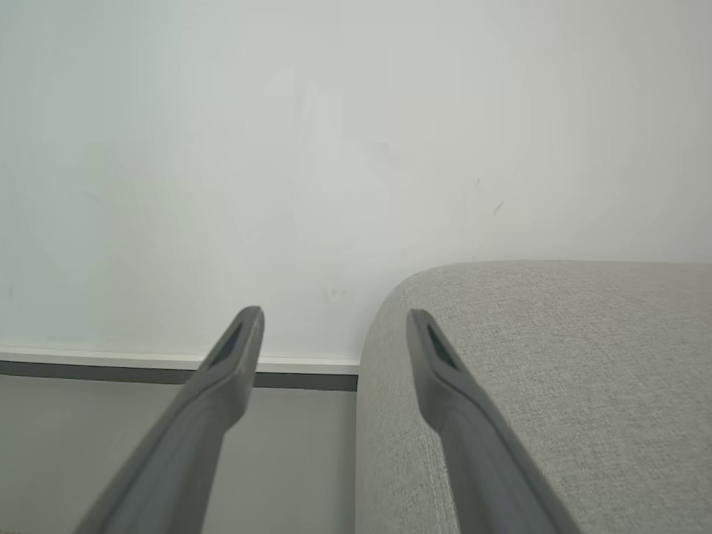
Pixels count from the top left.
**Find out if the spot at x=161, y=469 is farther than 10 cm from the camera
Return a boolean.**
false

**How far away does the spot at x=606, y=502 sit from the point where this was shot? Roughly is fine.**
approx. 16 cm

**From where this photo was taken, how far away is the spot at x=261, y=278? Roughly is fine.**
approx. 58 cm

